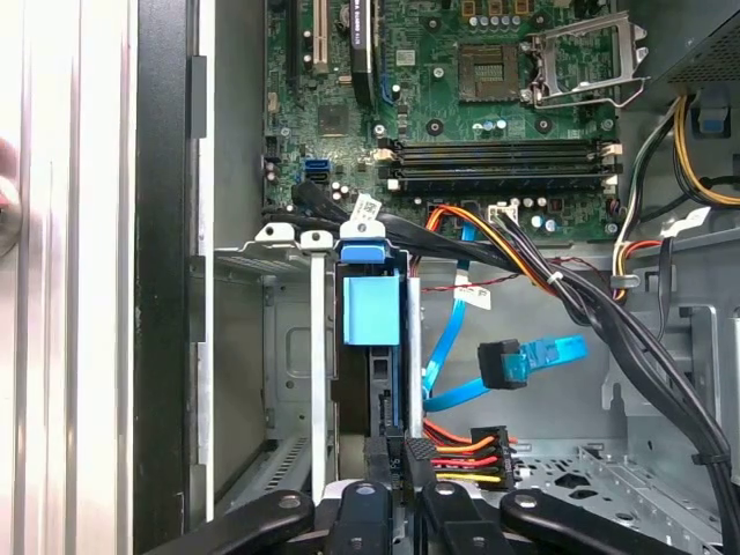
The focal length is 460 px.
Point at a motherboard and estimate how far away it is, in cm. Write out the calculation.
Location: (397, 103)
Edges: (265, 121), (616, 121)
Size in pixels = 616 - 265 = 351 px
Physical size ≈ 24.4 cm
Distance from the camera = focal length · physical size / size in pixels = 460 · 24.4 / 351 = 32.0 cm
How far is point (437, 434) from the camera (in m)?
0.231
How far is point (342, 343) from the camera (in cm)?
18.0
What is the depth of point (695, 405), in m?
0.201
